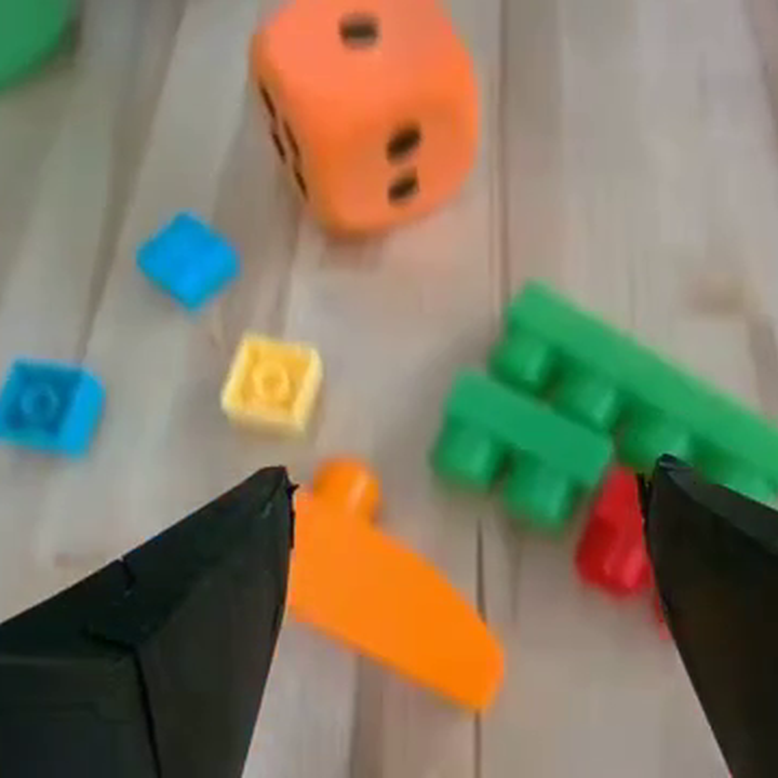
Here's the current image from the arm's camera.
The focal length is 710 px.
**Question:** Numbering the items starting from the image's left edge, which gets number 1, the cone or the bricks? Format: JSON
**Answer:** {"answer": "the cone"}

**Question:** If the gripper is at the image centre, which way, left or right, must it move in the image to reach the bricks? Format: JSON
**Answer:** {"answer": "right"}

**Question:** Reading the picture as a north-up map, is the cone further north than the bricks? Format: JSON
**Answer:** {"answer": "no"}

